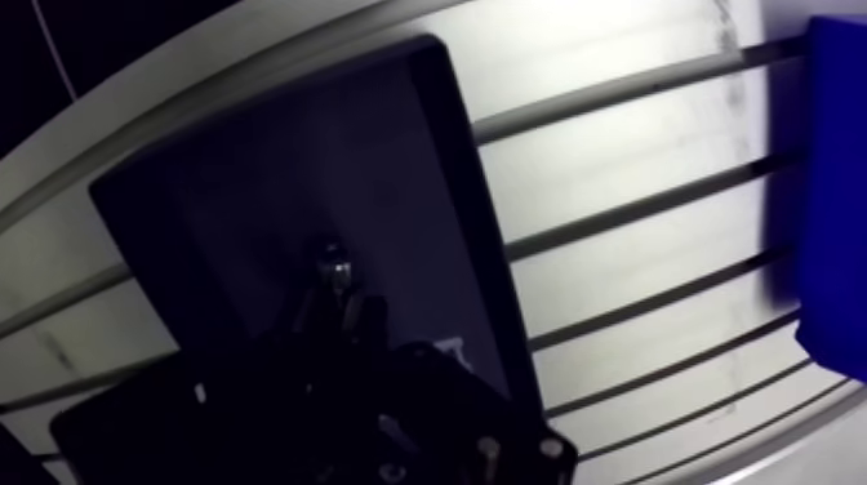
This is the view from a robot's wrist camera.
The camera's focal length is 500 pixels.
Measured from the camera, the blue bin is 16.9 cm away.
